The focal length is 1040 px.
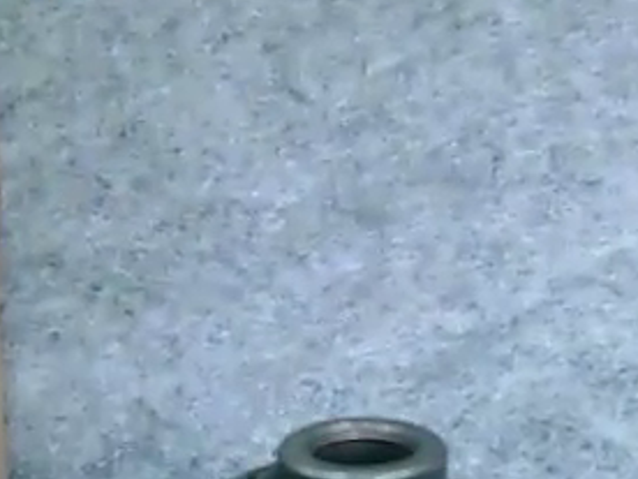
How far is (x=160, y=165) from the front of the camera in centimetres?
24.1

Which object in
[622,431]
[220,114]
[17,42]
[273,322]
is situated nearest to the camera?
[622,431]

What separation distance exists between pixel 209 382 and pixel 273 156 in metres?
0.054

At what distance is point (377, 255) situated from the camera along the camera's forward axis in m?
0.220

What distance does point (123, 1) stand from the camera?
26.6 centimetres

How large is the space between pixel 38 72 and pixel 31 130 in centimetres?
1.7

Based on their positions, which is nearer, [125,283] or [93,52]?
[125,283]

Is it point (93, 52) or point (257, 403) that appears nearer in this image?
point (257, 403)

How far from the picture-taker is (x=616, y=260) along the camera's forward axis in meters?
0.209

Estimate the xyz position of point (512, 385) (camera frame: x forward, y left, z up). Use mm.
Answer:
(201, -38, -29)

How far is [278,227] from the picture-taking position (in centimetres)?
22.8

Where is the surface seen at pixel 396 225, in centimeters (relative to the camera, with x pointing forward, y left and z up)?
(22.2, -1.7, 0.3)

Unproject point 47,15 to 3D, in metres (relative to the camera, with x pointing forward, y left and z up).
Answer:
(0.268, 0.066, 0.055)

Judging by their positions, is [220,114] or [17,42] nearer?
[220,114]

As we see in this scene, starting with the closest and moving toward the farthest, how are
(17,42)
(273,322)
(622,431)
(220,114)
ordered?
(622,431) < (273,322) < (220,114) < (17,42)

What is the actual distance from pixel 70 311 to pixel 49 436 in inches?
1.08

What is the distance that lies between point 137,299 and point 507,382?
0.264 feet

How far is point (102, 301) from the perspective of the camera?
8.93 inches

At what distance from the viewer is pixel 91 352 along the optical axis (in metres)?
0.222

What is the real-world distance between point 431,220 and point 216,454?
66 mm

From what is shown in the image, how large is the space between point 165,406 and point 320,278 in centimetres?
4.1

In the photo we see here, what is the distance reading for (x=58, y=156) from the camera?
9.74 inches

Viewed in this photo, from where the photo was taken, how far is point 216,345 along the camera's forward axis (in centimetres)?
21.7
